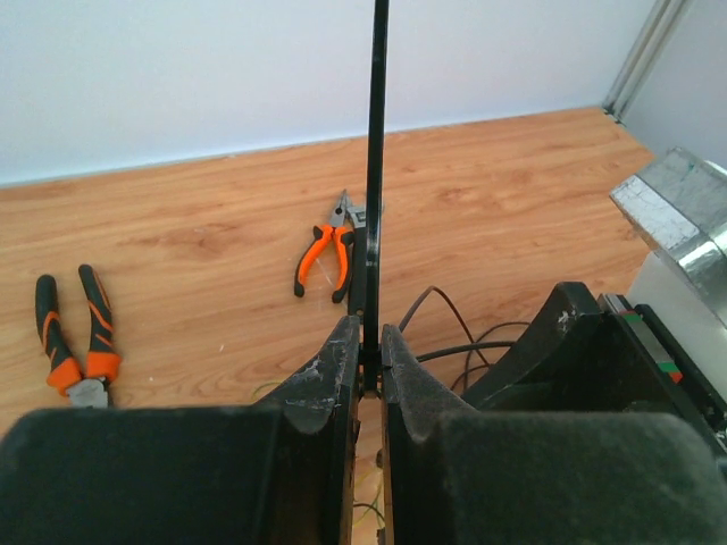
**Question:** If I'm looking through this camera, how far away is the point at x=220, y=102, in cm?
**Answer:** about 56.2 centimeters

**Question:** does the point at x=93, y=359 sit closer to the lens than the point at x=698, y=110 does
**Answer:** yes

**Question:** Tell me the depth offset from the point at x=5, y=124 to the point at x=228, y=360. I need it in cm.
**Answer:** about -8.9 centimeters

